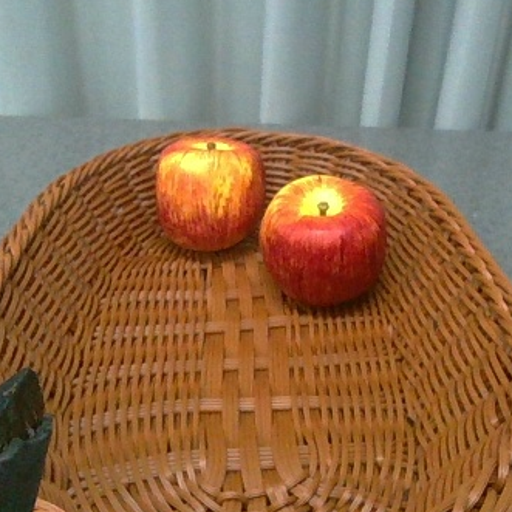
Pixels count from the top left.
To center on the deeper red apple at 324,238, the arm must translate right.
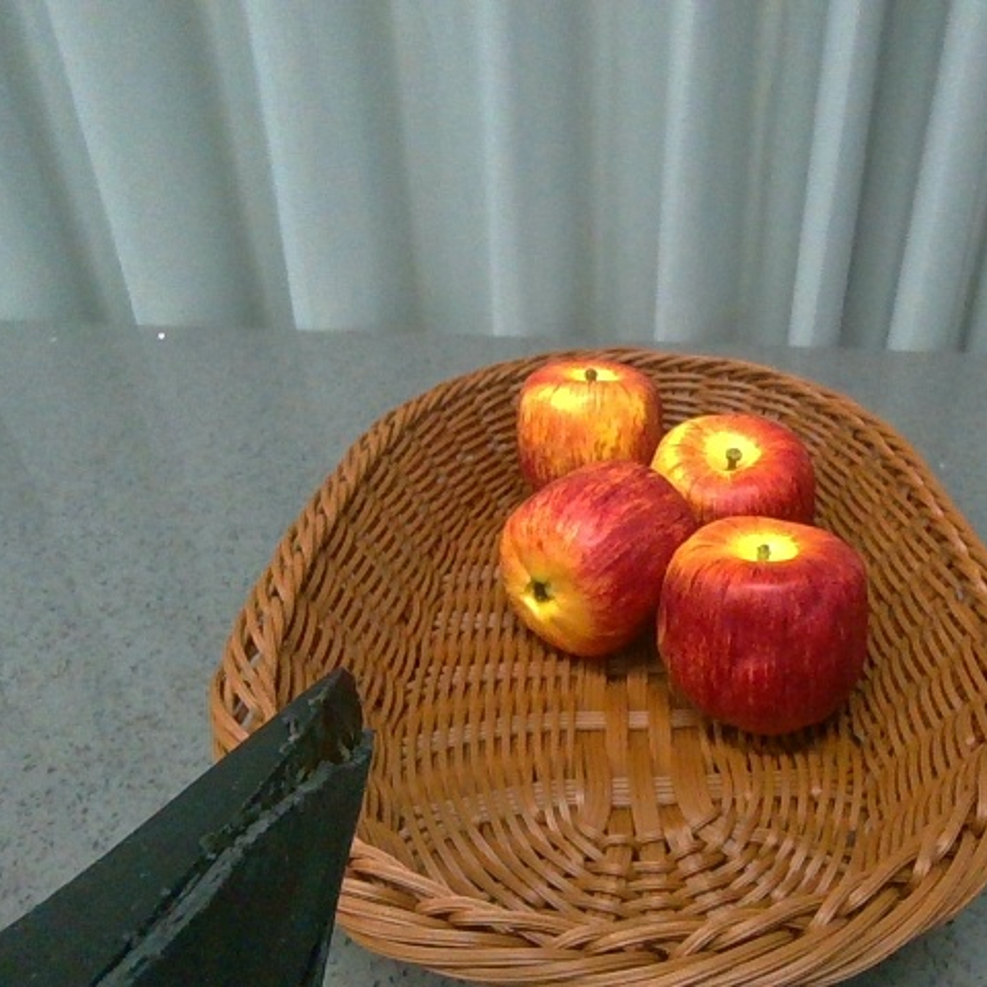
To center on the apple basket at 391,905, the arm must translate left.
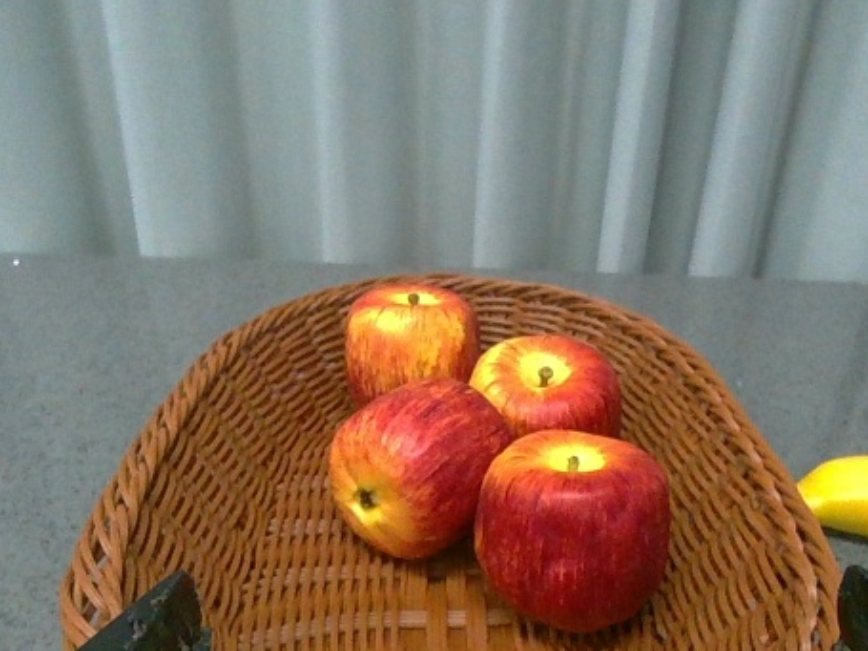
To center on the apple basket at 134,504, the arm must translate left.
